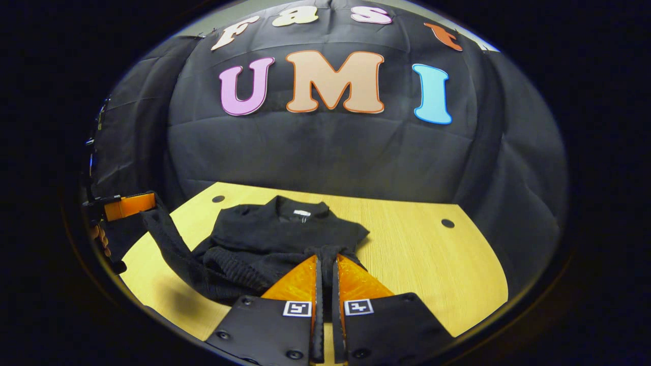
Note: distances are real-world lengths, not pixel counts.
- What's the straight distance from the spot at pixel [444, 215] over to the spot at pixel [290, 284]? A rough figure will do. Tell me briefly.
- 25 inches
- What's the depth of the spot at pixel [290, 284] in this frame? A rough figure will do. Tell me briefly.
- It's roughly 4 inches from the lens.
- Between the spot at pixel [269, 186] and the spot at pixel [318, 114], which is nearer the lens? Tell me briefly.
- The spot at pixel [318, 114], by the look of it.
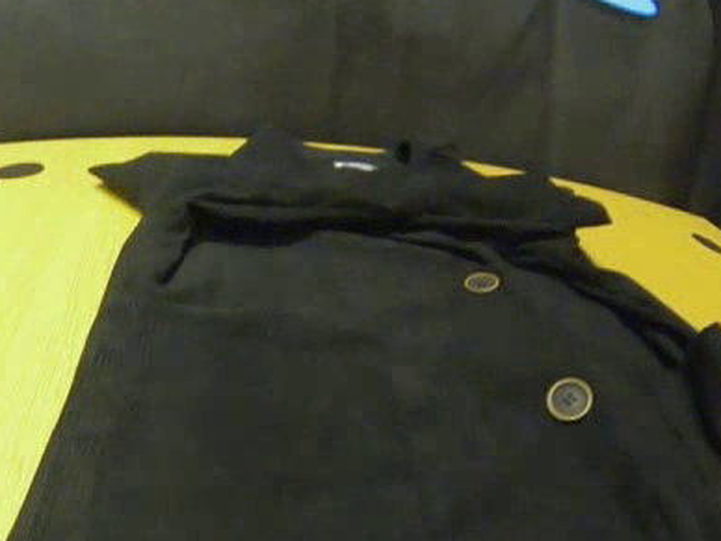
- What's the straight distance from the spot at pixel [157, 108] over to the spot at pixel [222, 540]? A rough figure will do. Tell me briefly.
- 26 inches
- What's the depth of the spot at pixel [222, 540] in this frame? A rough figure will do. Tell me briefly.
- It's roughly 6 inches from the lens.
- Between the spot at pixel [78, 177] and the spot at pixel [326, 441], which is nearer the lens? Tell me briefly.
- The spot at pixel [326, 441], by the look of it.
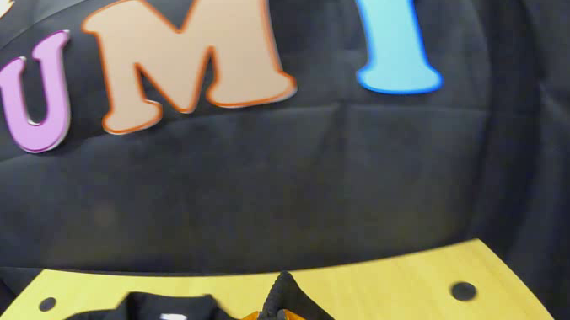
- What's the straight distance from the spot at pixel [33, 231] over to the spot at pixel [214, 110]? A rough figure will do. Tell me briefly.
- 24 inches
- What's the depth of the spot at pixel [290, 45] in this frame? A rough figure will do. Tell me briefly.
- It's roughly 18 inches from the lens.
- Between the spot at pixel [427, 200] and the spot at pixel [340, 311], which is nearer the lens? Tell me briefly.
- The spot at pixel [340, 311], by the look of it.
